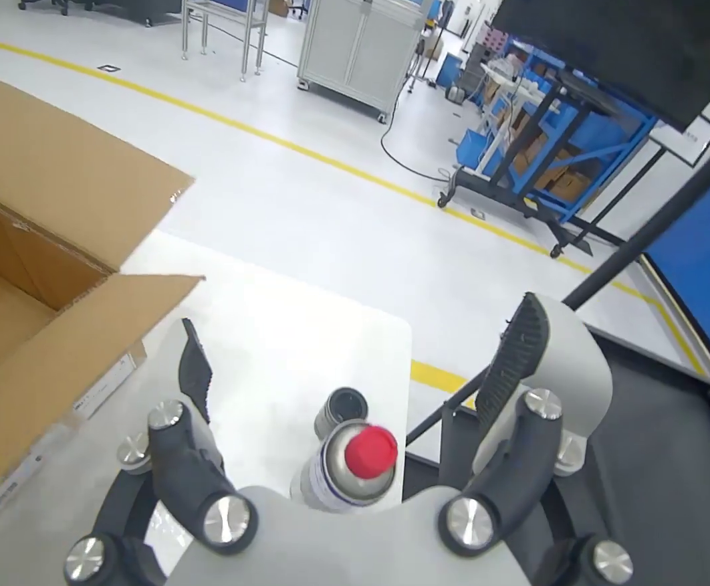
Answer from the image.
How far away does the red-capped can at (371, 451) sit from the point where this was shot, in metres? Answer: 0.235 metres
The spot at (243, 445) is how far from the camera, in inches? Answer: 14.6 inches
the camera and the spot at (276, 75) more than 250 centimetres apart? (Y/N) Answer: Y
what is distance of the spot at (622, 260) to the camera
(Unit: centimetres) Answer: 41.1 centimetres
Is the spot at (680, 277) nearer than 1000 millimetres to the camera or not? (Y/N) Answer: N
